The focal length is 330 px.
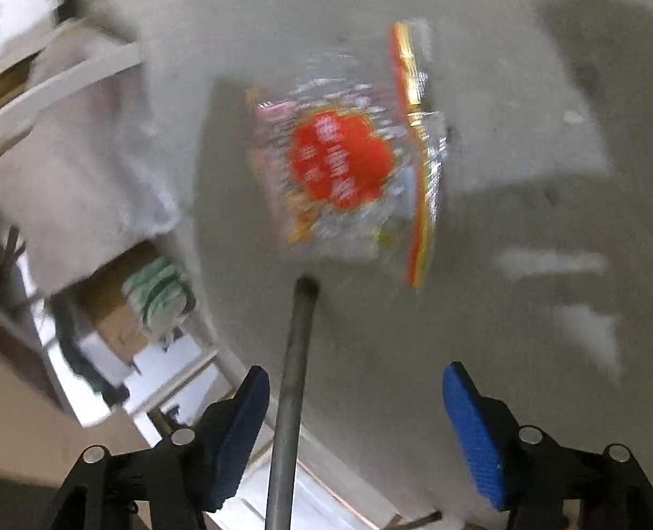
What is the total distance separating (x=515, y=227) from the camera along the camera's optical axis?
0.426 ft

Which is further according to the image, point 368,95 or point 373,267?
point 373,267

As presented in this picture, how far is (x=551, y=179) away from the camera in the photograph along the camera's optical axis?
0.347 feet

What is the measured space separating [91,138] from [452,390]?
0.616 metres

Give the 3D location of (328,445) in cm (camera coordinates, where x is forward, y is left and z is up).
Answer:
(70.3, 0.2, -42.7)

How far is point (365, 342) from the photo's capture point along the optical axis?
284 millimetres

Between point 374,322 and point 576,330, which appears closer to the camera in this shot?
point 576,330

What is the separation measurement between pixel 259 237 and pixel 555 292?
0.268 metres

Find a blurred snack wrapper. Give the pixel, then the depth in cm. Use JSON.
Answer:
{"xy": [351, 166], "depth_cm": 18.7}

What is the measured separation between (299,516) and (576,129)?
1.989 m

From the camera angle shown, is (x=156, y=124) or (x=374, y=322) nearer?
(x=374, y=322)

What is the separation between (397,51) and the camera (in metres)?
0.125

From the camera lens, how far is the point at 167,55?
28.0 cm

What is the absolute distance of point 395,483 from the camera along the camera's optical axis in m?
0.500

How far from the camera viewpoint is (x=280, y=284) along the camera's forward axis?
354mm

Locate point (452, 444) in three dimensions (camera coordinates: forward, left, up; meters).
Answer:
(0.267, -0.119, -0.171)

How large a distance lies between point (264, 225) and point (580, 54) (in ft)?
0.913

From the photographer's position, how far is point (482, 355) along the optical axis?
7.22 inches
